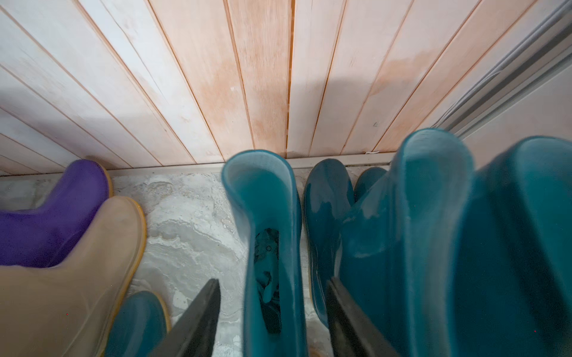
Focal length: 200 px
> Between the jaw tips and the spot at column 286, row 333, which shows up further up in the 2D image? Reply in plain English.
The jaw tips are further up in the 2D image.
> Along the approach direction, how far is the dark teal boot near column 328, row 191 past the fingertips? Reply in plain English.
Depth-wise, along the approach, the dark teal boot near column 328, row 191 lies in front of the fingers by 22.8 centimetres.
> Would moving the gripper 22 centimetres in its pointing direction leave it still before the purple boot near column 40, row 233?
No
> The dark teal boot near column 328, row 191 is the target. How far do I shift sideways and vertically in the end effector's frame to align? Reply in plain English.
To center the dark teal boot near column 328, row 191 on the tool axis, the gripper moves 8.8 centimetres right and 8.3 centimetres down.
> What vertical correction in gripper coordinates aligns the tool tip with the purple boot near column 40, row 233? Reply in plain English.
The TCP, moving up or down in the end effector's frame to center on the purple boot near column 40, row 233, needs to go 11.3 centimetres down.
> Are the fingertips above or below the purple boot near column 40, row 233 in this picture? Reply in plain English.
In the picture, the fingertips are below the purple boot near column 40, row 233.
